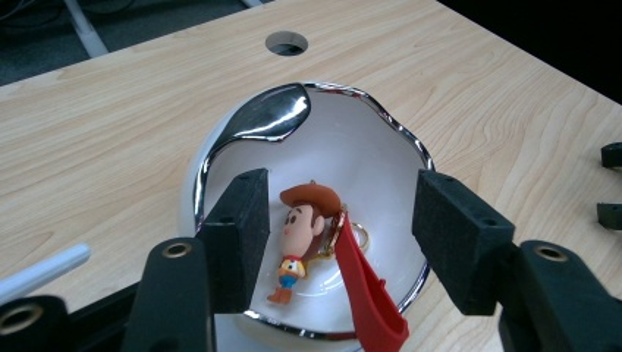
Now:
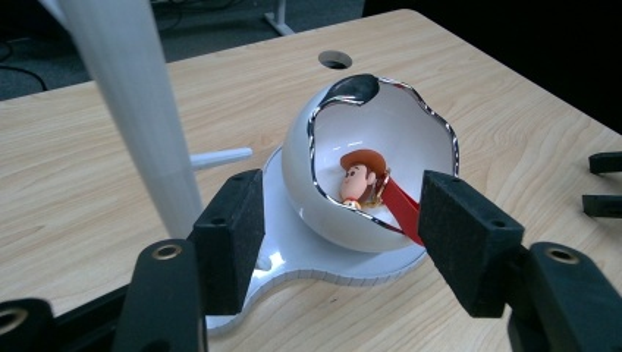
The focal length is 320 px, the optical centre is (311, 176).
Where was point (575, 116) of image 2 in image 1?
[580, 92]
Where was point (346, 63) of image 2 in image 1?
[302, 46]
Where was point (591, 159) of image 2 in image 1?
[604, 150]
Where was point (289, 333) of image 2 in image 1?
out of view
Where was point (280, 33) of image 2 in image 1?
[246, 5]
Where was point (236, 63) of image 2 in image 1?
[160, 59]
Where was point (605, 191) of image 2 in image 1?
[619, 191]
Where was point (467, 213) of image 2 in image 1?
on the gripper
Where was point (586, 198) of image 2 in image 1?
[602, 207]
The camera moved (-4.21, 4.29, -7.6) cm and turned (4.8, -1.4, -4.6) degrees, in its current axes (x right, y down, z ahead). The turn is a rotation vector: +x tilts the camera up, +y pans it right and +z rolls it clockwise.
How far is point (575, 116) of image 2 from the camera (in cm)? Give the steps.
In image 1: (580, 92)
Lens distortion: small
With the camera's turn undone = (580, 92) rotated by (-4.8, 1.4, 4.6) degrees = (594, 141)
Disparity in y = 141 − 116 = 25 px
Pixels from centre = 141 − 176 = -35 px
Depth = (focal length × move down − pixels from centre × move ahead) / disparity = (320 × 4.29 − (-35) × (-7.6)) / 25 = (1372.8 − 266) / 25 = 1106.8 / 25 = 44.3 cm
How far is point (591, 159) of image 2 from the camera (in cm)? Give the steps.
In image 1: (604, 150)
Lens distortion: small
With the camera's turn undone = (604, 150) rotated by (-4.8, 1.4, 4.6) degrees = (619, 201)
Disparity in y = 201 − 159 = 42 px
Pixels from centre = 201 − 176 = 25 px
Depth = (focal length × move down − pixels from centre × move ahead) / disparity = (320 × 4.29 − 25 × (-7.6)) / 42 = (1372.8 − (-190)) / 42 = 1562.8 / 42 = 37.2 cm
